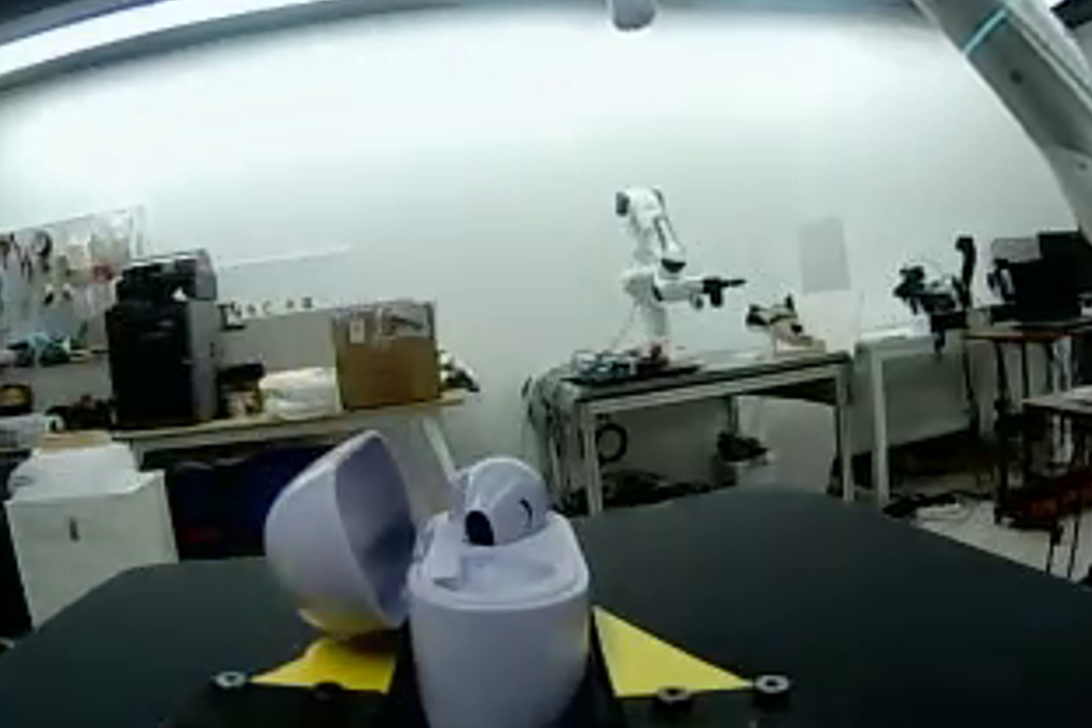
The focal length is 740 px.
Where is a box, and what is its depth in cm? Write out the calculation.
Location: (379, 341)
Edge pixels: (380, 302), (391, 403)
Span in pixels = sqrt((391 - 380)^2 + (403 - 302)^2) = 102 px
Physical span ≈ 34.2 cm
Depth = focal length * physical span / span in pixels = 740 * 34.2 / 102 = 248.1 cm
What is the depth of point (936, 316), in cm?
270.2
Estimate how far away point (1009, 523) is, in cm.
230.4
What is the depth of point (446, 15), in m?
3.14
